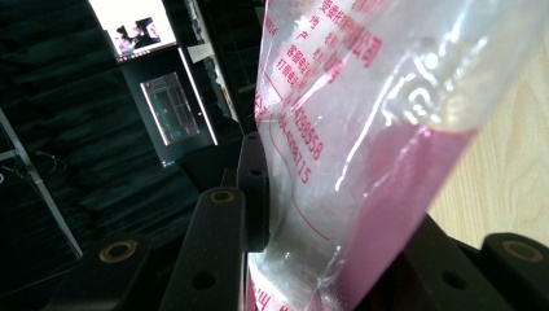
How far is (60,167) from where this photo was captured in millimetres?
2214

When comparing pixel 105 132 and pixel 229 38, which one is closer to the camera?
pixel 229 38

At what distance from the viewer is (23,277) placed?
92.73 inches

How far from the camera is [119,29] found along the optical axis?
5.260 ft

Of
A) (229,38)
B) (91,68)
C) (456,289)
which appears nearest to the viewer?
(456,289)

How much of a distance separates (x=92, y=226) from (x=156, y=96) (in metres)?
1.389

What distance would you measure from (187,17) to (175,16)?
66mm

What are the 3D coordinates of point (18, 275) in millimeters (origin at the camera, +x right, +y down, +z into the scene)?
(-2141, 1001, 2342)

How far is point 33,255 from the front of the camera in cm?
232.7

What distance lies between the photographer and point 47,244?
91.51 inches

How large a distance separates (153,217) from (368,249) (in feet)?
8.508

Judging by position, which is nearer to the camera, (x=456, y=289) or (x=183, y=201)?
(x=456, y=289)

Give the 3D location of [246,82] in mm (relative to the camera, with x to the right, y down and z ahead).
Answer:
(-183, -482, 1847)

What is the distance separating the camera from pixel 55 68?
2.065 meters

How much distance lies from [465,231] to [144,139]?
2.304 m

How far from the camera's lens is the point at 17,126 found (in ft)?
6.928

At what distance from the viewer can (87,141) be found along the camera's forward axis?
2.197 meters
